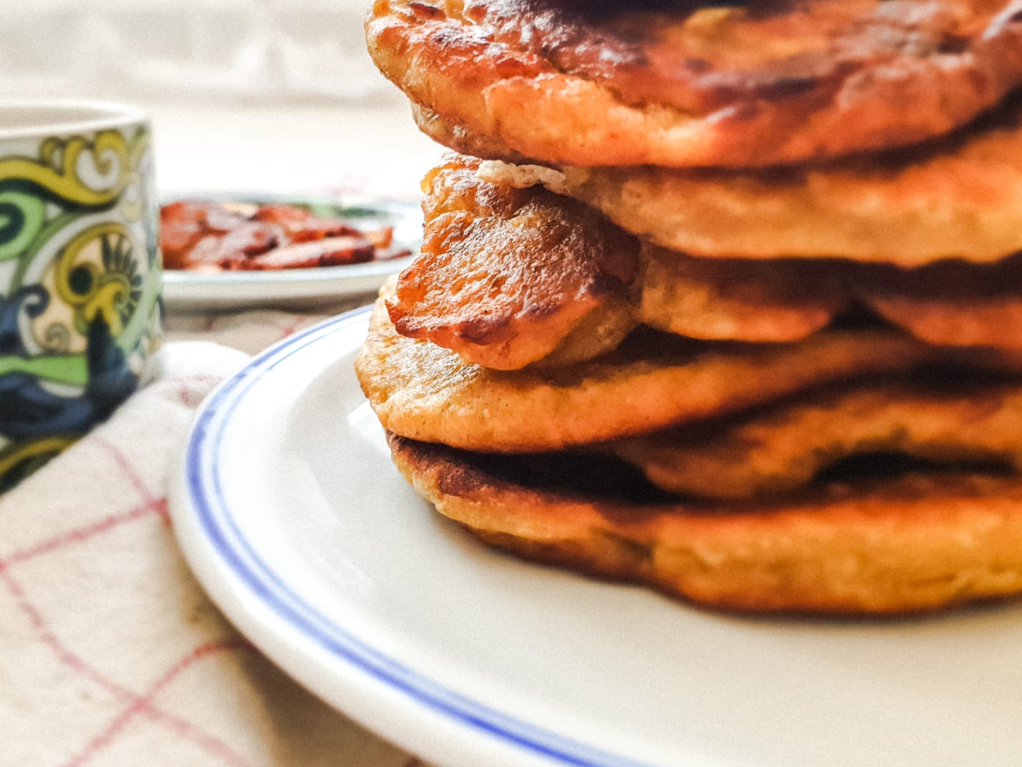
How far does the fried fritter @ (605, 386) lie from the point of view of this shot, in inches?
8.6 in.
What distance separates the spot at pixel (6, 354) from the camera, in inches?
9.8 in.
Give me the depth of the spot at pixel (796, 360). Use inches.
8.3 in.
